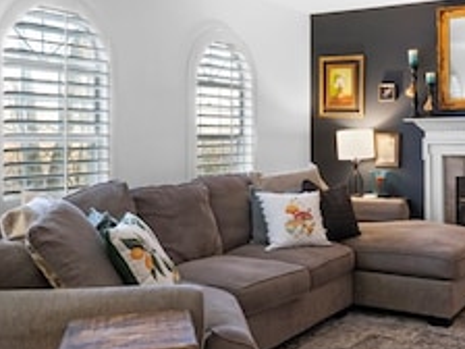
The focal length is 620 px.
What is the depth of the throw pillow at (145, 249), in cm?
261.7
